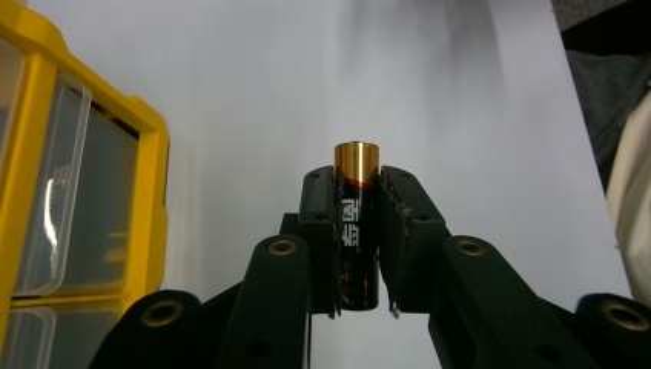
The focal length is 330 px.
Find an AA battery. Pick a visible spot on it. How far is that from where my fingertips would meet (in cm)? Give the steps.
Where the fingertips would meet: pixel (353, 206), depth ≈ 11.4 cm
AA battery: pixel (355, 154), depth ≈ 9.6 cm
Forward = object depth - fingertip depth = 9.6 - 11.4 = -1.8 cm
Right of the fingertips ≈ -0.1 cm
Down from the fingertips ≈ -1.6 cm
Straight-line distance = √(forward² + right² + down²) = √((-1.8)² + (-0.1)² + (-1.6)²) = 2.4 cm
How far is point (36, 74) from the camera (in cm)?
16.3
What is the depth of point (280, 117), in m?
0.279
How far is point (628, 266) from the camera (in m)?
0.265
